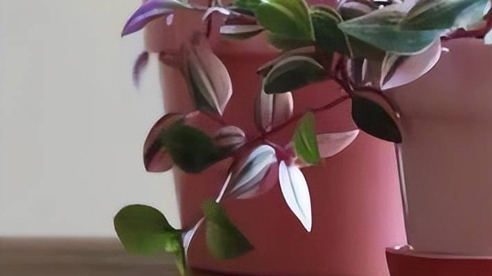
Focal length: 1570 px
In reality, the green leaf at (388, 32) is 0.7 inches wide.
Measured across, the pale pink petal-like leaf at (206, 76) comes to 0.8 inches.
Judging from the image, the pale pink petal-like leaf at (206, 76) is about 1.5 inches long.
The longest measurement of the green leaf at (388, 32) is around 1.6 inches.
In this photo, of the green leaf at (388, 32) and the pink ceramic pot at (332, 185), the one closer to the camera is the green leaf.
